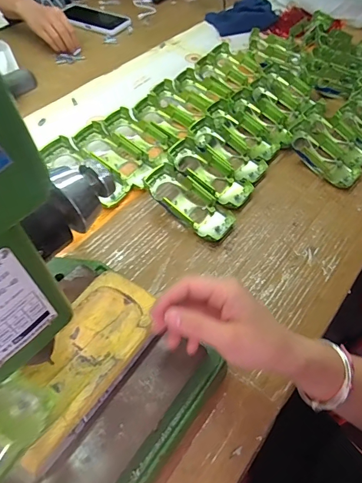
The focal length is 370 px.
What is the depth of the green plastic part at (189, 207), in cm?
51.6
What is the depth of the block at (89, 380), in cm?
33.4
